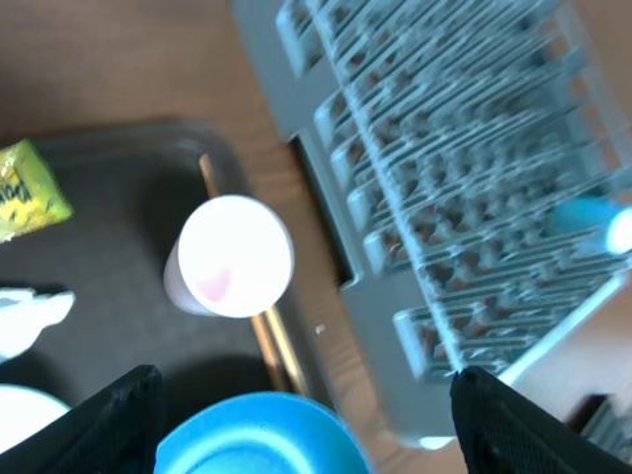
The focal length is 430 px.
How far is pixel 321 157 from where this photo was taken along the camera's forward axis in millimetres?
379

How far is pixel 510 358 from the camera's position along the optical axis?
460 mm

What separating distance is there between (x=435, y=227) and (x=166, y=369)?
1.027ft

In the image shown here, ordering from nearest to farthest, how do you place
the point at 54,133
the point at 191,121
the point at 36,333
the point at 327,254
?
the point at 36,333
the point at 54,133
the point at 191,121
the point at 327,254

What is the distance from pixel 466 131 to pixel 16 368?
1.736 feet

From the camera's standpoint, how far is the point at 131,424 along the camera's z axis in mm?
81

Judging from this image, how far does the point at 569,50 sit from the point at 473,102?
18.7 cm

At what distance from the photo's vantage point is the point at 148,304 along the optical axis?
1.028 feet

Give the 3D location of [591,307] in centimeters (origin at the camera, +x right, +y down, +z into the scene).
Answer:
(37.5, 9.6, 58.0)

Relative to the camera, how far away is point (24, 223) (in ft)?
0.914

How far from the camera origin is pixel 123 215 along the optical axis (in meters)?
0.321

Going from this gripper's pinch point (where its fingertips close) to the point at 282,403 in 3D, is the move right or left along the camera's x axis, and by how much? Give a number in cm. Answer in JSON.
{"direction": "left", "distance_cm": 2.3}

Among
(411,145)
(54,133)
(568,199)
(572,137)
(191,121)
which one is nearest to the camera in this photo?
(54,133)

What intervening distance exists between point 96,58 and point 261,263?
0.225 metres

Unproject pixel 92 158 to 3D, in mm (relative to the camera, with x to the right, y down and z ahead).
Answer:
(-168, -59, 320)

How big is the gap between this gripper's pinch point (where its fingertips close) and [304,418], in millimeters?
242

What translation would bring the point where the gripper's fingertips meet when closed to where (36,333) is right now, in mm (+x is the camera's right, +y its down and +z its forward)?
(-168, 25, 160)

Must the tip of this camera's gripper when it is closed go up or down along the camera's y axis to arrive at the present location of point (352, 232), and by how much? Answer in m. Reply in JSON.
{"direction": "up", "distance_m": 0.038}

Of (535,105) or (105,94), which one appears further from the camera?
(535,105)

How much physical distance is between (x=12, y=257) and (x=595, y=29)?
919 millimetres

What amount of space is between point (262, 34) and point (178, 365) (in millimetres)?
301

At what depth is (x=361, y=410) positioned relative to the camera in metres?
0.385

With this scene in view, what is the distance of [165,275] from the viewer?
311 mm

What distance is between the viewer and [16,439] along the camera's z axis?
235mm

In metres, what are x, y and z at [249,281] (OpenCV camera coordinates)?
(-0.043, 0.029, 0.279)

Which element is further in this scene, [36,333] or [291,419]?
[291,419]

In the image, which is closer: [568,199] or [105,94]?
[105,94]
